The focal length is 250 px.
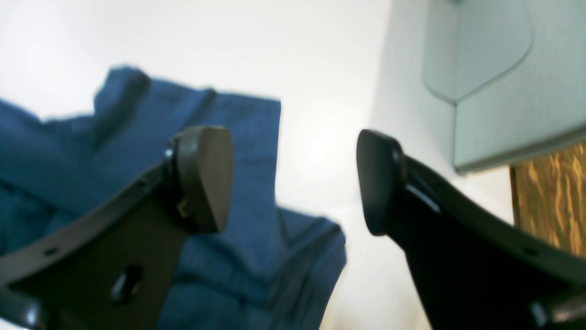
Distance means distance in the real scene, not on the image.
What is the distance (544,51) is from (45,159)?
1.569 ft

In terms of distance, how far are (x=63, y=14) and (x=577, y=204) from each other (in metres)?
0.714

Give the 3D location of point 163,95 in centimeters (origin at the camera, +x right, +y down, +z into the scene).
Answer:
(-12.4, -6.6, 23.8)

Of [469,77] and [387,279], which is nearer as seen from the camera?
[387,279]

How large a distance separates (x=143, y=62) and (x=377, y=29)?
12.08 inches

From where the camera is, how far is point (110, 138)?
0.212 m

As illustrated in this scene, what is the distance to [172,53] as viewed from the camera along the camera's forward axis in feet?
0.831

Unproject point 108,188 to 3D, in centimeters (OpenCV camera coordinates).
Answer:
(-14.8, 1.9, 20.1)

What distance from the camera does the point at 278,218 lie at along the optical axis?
238mm

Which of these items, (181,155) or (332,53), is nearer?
(181,155)

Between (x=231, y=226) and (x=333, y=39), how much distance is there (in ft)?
0.869

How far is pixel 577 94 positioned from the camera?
8.63 inches

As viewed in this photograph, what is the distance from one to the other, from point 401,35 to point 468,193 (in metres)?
0.243

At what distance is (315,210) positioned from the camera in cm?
25.3

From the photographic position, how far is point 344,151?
28.3cm

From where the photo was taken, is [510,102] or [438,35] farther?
[438,35]

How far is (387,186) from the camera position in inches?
3.29

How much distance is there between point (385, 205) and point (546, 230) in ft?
1.411

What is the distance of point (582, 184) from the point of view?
410 millimetres

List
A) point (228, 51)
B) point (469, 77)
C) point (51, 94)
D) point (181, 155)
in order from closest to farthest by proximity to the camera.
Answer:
1. point (181, 155)
2. point (51, 94)
3. point (228, 51)
4. point (469, 77)

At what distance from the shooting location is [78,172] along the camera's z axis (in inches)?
7.74

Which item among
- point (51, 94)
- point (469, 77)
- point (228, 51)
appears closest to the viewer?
point (51, 94)

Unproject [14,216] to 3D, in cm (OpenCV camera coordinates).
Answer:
(-20.2, 3.7, 17.8)
